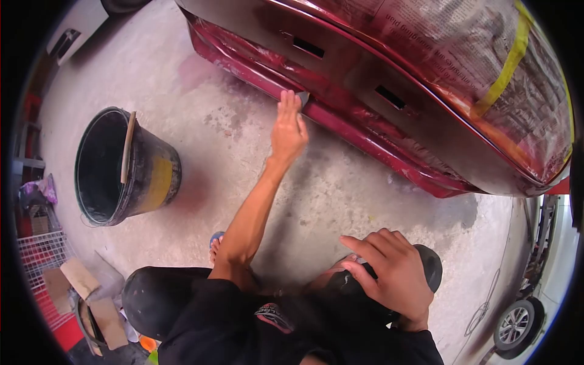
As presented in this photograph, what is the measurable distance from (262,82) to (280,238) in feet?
1.66

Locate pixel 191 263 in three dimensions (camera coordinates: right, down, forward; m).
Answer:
(-0.407, 0.296, 0.592)

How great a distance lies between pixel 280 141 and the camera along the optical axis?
1.386 feet

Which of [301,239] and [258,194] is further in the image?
[301,239]

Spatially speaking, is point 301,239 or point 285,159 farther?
point 301,239

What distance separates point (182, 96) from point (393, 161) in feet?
2.65

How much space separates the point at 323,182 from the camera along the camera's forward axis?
663 mm

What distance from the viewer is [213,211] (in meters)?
0.61

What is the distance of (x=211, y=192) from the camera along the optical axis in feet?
2.00

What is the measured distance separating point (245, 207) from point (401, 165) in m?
0.42

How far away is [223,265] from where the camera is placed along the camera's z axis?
1.011 ft

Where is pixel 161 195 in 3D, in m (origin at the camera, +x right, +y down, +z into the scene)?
(-0.409, 0.026, 0.455)

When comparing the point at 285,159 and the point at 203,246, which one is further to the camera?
the point at 203,246

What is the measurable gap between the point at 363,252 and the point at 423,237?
0.74m

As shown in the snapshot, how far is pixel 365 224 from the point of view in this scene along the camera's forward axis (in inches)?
26.23

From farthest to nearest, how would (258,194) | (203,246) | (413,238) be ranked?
(413,238)
(203,246)
(258,194)

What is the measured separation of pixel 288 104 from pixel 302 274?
55.2cm

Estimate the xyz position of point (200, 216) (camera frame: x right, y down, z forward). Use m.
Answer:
(-0.347, 0.107, 0.601)

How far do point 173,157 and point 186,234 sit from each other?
0.28 metres

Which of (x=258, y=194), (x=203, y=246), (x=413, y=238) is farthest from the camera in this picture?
(x=413, y=238)

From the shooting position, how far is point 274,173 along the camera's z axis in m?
0.42

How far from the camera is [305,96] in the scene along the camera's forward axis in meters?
0.42

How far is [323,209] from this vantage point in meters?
0.65
